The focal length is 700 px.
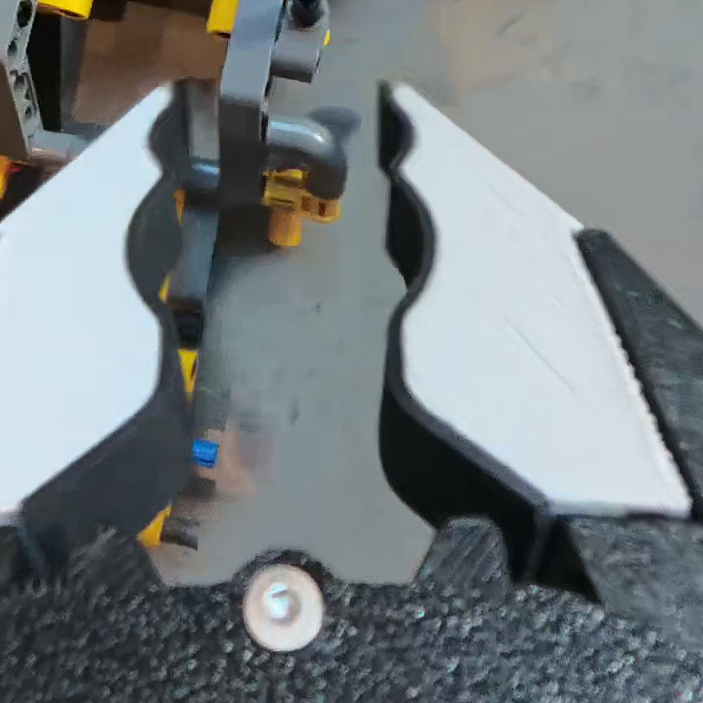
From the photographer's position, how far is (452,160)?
0.351 feet

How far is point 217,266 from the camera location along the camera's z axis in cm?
15.9

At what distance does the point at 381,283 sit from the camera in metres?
0.16

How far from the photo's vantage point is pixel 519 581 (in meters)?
0.08

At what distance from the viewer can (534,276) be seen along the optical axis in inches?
3.58
